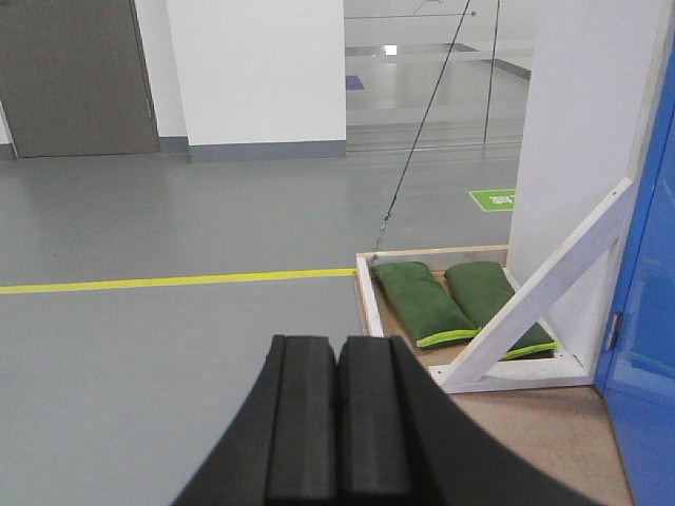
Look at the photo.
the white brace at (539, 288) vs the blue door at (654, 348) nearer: blue door
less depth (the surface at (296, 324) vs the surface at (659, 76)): surface at (659, 76)
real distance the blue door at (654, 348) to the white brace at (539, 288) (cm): 26
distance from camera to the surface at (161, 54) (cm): 315
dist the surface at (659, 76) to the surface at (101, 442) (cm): 145
